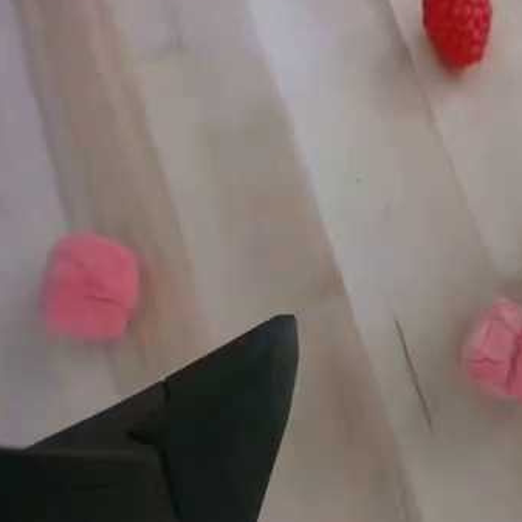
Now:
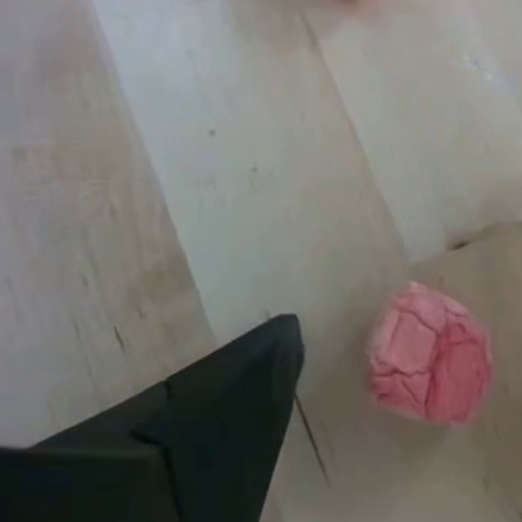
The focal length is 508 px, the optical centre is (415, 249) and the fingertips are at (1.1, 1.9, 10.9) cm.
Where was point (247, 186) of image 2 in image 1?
[382, 220]
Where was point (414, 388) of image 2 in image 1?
[499, 372]
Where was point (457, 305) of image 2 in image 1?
out of view
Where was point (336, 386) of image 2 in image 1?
[443, 368]
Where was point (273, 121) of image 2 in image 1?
[400, 173]
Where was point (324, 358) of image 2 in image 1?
[433, 348]
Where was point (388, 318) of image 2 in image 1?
[482, 321]
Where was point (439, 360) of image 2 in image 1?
[518, 353]
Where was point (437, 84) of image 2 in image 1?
out of view
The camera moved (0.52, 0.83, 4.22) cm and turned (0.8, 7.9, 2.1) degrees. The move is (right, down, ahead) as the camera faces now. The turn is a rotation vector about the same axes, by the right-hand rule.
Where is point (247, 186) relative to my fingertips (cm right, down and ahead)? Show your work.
Same point in image 1: (382, 220)
Lens distortion: small
Corrected for the turn = (382, 220) rotated by (-0.8, -7.9, -2.1) degrees = (310, 229)
Parallax in x = 310 − 247 = 63 px
Pixels from centre = 310 − 415 = -105 px
Depth = (focal length × move right − pixels from centre × move ahead) ÷ parallax = (508 × 0.52 − (-105) × 4.22) ÷ 63 = (264.16 − (-443.1)) ÷ 63 = 707.26 ÷ 63 = 11.2 cm
Right of the camera = (x − centre x) × depth ÷ focal length = (247 − 415) × 11.2 ÷ 508 = -3.7 cm
Down from the camera = (y − centre y) × depth ÷ focal length = (186 − 249) × 11.2 ÷ 508 = -1.4 cm
From the fingertips = (right, down, depth) − fingertips = (-3.7, -1.4, 11.2) − (1.1, 1.9, 10.9) = (-4.8, -3.3, 0.3) cm
Between the fingers? no
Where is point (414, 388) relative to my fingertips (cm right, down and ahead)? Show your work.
Same point in image 1: (499, 372)
Lens distortion: small
Corrected for the turn = (499, 372) rotated by (-0.8, -7.9, -2.1) degrees = (433, 376)
Parallax in x = 433 − 414 = 19 px
Pixels from centre = 433 − 415 = 18 px
Depth = (focal length × move right − pixels from centre × move ahead) ÷ parallax = (508 × 0.52 − 18 × 4.22) ÷ 19 = (264.16 − 75.96) ÷ 19 = 188.2 ÷ 19 = 9.9 cm
Right of the camera = (x − centre x) × depth ÷ focal length = (414 − 415) × 9.9 ÷ 508 = 0.0 cm
Down from the camera = (y − centre y) × depth ÷ focal length = (388 − 249) × 9.9 ÷ 508 = 2.7 cm
From the fingertips = (right, down, depth) − fingertips = (0.0, 2.7, 9.9) − (1.1, 1.9, 10.9) = (-1.1, 0.8, -1.0) cm
Between the fingers? yes
